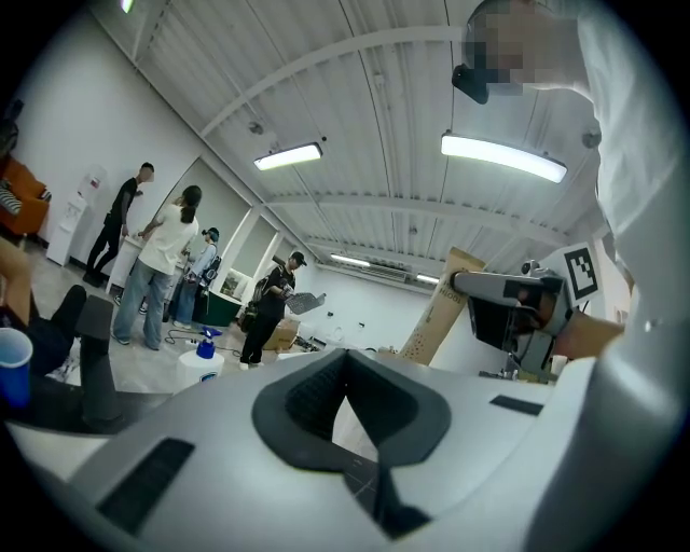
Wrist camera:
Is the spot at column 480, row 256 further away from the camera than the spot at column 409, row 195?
yes
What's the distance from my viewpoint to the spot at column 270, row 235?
394 cm
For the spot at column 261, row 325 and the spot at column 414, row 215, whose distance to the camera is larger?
the spot at column 414, row 215
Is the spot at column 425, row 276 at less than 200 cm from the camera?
no
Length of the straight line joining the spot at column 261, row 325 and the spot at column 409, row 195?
260 cm
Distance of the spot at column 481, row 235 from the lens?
213 cm
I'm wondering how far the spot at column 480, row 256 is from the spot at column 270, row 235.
475 cm
